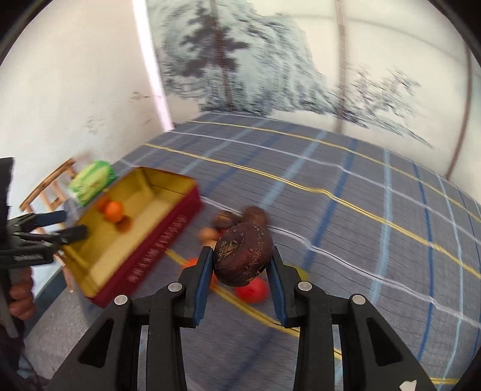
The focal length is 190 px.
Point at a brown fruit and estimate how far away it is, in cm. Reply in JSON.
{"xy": [243, 251], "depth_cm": 10.1}
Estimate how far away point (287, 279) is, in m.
0.086
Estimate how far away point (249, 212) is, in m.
0.244
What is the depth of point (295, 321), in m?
0.065
